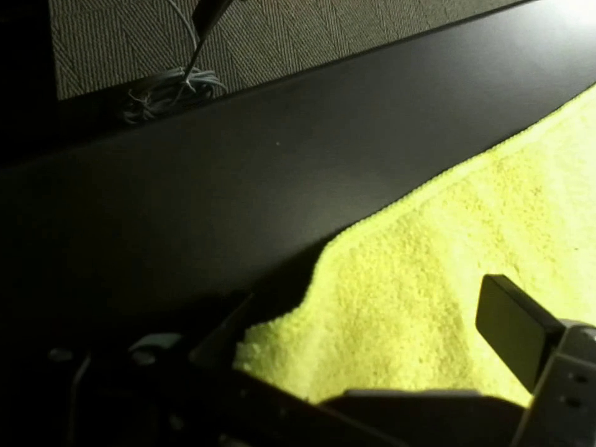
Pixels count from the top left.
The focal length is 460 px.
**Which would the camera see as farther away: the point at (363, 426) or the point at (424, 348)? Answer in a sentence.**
Of the pair the point at (363, 426) and the point at (424, 348), the one farther out is the point at (424, 348).

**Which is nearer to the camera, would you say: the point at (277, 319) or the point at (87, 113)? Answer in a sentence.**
Of the point at (277, 319) and the point at (87, 113), the lower depth value goes to the point at (277, 319).

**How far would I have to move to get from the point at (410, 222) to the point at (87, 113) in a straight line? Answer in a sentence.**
The distance of the point at (410, 222) from the point at (87, 113) is about 29.9 inches.

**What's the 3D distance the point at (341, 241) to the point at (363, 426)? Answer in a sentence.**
The 3D distance between the point at (341, 241) and the point at (363, 426) comes to 3.6 inches.

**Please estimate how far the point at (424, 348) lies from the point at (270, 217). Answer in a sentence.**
The real-world distance between the point at (424, 348) and the point at (270, 217) is approximately 3.1 inches.

